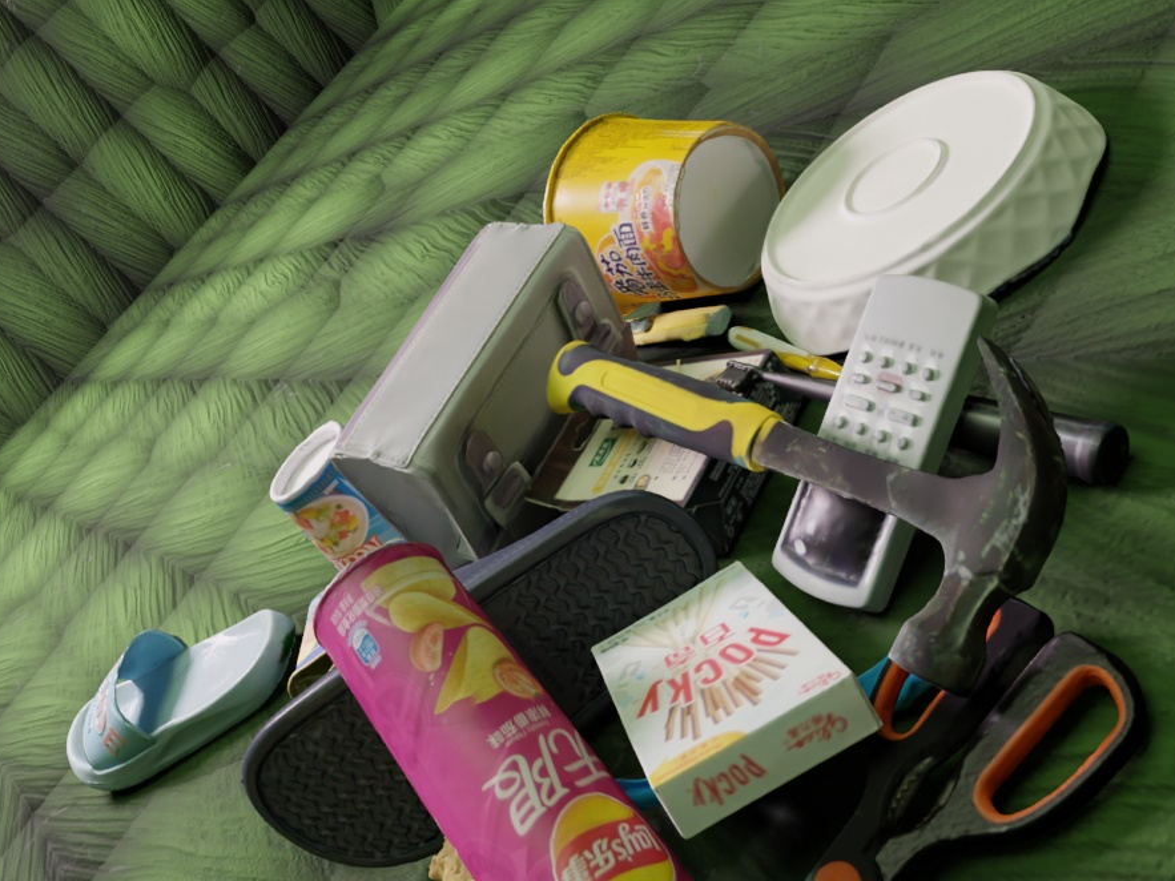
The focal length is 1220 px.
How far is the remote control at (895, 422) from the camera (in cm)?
54.2
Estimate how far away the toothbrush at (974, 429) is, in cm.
56.9
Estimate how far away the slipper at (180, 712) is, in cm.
92.8
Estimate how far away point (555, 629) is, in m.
0.593
